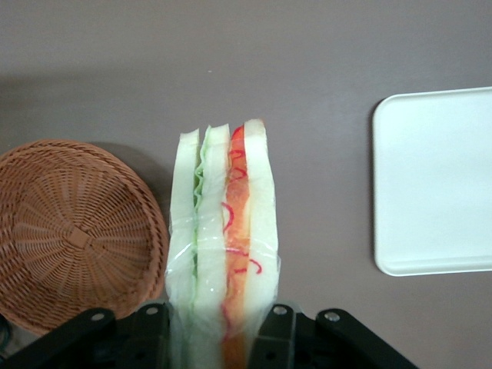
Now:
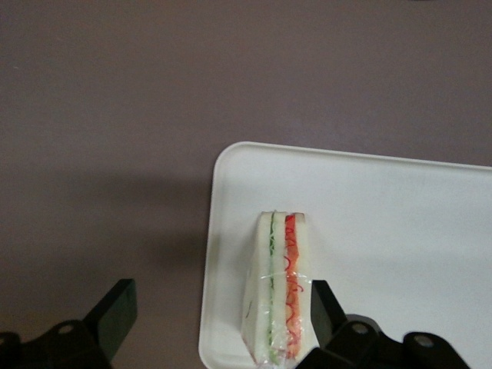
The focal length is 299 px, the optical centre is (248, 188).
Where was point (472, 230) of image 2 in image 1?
out of view
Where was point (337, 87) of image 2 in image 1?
[462, 36]
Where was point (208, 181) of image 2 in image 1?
[366, 130]
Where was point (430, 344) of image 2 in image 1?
on the gripper
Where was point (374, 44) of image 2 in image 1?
out of view
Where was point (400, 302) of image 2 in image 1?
out of view
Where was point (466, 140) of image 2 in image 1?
out of view
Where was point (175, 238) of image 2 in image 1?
[346, 178]
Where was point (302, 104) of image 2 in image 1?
[434, 57]
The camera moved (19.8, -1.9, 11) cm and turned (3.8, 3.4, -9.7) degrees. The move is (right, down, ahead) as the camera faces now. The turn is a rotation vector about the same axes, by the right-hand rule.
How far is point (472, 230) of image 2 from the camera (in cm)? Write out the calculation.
Match in image 1: out of view, so can't triangulate
Depth by eye ≈ 33.8 cm
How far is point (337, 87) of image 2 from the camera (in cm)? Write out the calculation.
Match in image 1: (462, 36)
Lens distortion: small
Without the rotation = (462, 36) rotated by (-3.8, -3.4, 9.7) degrees = (450, 99)
Disparity in x = 450 - 337 = 113 px
Pixels from centre = 450 - 248 = 202 px
Depth = (focal length * move right - pixels from centre * move ahead) / disparity = (299 * 19.8 - 202 * 11) / 113 = (5920.2 - 2222) / 113 = 3698.2 / 113 = 32.7 cm
